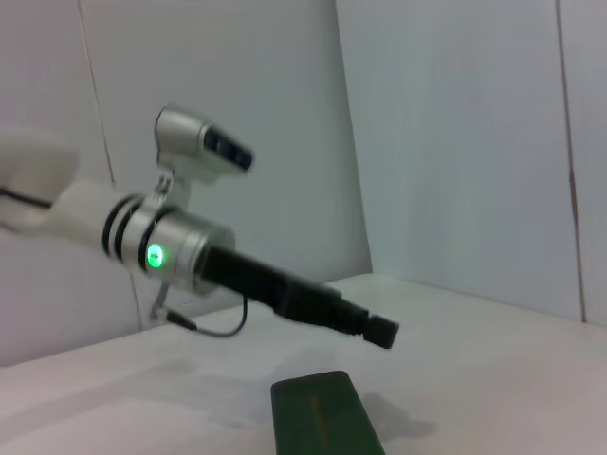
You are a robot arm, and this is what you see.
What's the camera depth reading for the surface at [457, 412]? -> 45.1cm.
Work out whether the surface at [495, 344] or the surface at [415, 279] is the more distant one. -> The surface at [415, 279].
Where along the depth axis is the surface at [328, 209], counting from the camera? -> 90.4cm.
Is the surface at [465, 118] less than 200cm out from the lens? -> Yes.
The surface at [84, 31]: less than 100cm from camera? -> Yes.
